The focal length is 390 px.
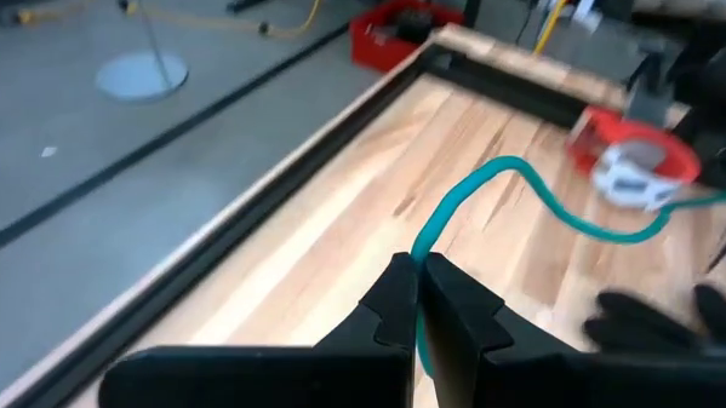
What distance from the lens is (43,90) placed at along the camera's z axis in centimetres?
181.5

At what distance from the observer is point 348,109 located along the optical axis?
493mm

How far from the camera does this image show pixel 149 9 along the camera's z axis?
7.950ft

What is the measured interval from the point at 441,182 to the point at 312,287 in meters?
0.193

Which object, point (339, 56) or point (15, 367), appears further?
point (339, 56)

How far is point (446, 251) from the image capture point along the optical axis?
381 millimetres

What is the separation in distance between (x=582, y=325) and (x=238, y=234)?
1.036 ft

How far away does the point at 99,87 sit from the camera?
1.844 metres

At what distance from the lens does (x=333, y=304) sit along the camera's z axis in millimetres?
336

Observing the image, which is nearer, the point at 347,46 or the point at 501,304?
the point at 501,304

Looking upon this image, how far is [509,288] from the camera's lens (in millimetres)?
358

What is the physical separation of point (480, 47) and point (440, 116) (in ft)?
0.734

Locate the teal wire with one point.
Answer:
(426, 243)

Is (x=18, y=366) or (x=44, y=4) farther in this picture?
(x=44, y=4)

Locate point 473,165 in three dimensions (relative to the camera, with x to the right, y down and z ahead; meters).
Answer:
(0.132, -0.046, 0.466)

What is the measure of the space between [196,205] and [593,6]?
9.409 ft

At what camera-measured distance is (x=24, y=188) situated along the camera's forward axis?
4.696ft

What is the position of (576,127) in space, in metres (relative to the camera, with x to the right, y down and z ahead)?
(0.266, -0.095, 0.480)
